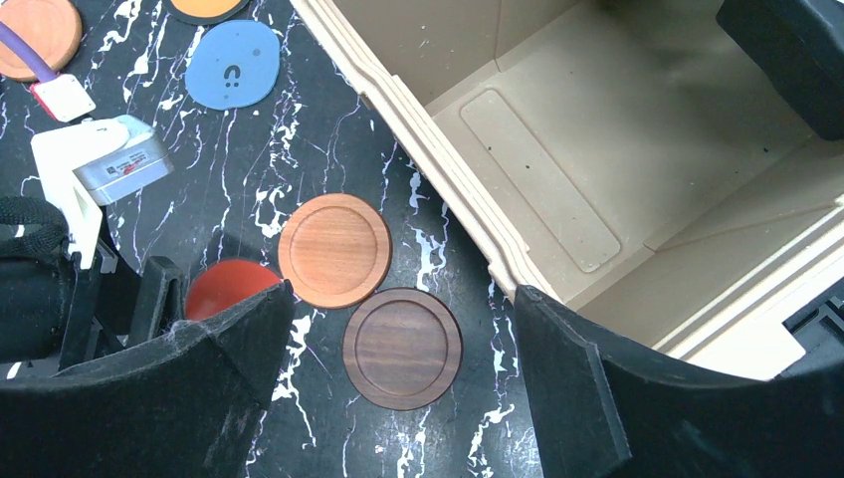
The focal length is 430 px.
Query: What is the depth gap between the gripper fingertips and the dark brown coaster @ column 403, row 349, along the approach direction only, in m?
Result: 0.063 metres more.
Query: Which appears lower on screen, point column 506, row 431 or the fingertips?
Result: Point column 506, row 431 is lower in the image.
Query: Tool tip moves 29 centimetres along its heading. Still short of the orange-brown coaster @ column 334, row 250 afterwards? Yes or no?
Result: no
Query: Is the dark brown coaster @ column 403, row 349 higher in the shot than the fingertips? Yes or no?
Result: No.
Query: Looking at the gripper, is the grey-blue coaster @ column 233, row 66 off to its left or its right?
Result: Going by the photo, left.
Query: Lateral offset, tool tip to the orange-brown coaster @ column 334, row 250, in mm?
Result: 59 millimetres to the left.
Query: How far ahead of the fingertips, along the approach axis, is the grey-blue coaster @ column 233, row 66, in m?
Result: 0.280 metres or so.
